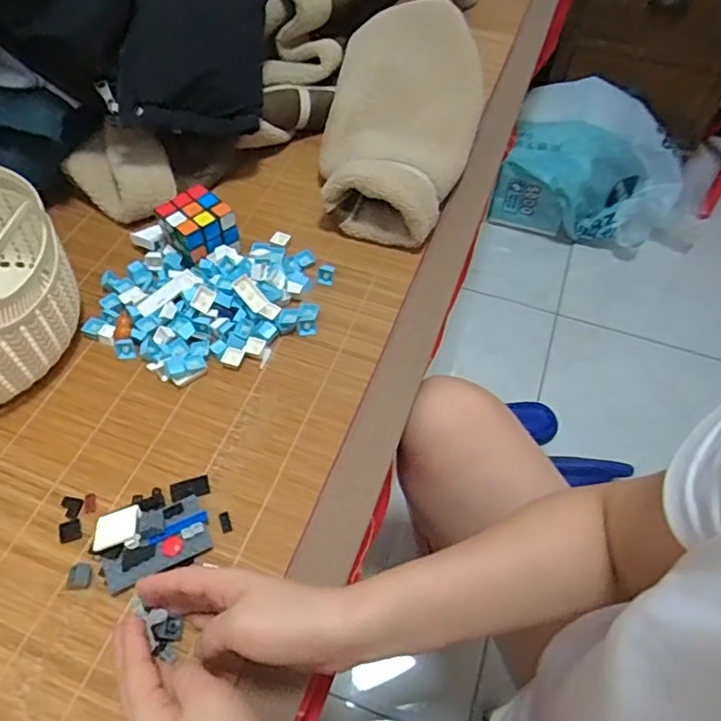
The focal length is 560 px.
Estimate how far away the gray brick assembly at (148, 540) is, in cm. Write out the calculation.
Opposite edges: (100, 559), (208, 513)
Physical size ≈ 9.2 cm
Size in pixels = sqrt((208 - 100)^2 + (559 - 513)^2) = 117 px
Distance = focal length * physical size / size in pixels = 560 * 9.2 / 117 = 44.0 cm
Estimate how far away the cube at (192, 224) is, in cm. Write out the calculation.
Opposite edges: (178, 193), (213, 251)
Physical size ≈ 7.3 cm
Size in pixels = sqrt((213 - 178)^2 + (251 - 193)^2) = 68 px
Distance = focal length * physical size / size in pixels = 560 * 7.3 / 68 = 60.1 cm
